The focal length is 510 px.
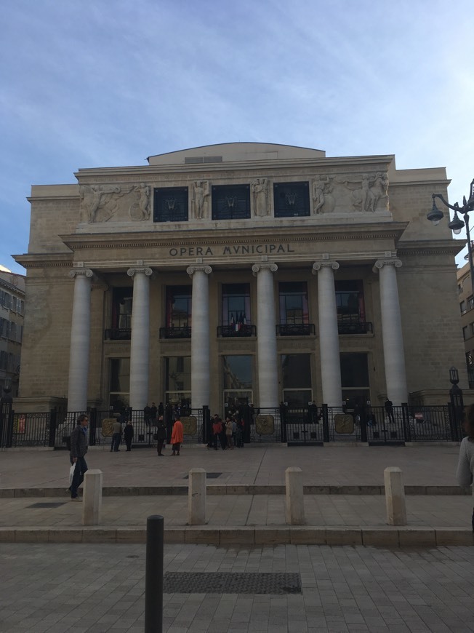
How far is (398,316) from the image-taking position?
32344 millimetres

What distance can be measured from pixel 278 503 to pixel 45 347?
100 ft

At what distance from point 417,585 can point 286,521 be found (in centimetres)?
286

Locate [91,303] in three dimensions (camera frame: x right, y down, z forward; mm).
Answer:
(-10599, -978, 37312)

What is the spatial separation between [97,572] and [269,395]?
81.3 ft

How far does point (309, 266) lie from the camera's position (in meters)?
35.4

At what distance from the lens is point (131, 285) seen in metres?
38.1

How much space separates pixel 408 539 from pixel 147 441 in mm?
19640

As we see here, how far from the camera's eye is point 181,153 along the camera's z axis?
142 ft

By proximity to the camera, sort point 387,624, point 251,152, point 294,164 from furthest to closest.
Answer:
point 251,152 > point 294,164 > point 387,624

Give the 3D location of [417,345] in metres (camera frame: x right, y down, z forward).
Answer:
(12.49, 2.04, 35.47)

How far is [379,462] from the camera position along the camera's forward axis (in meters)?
16.5

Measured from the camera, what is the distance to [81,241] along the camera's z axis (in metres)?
34.2

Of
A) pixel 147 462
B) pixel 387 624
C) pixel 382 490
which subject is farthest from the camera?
pixel 147 462

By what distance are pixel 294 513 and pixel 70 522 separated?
403 centimetres

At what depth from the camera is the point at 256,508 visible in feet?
33.0

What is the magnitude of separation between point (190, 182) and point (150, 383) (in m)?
14.3

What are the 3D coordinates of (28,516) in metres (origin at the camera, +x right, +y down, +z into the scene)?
(-3.97, 3.81, 9.77)

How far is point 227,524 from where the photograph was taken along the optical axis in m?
8.60

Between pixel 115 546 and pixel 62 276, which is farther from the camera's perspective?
pixel 62 276

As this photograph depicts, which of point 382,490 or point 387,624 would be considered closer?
point 387,624

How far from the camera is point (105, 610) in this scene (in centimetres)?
533

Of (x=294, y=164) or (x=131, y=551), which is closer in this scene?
(x=131, y=551)
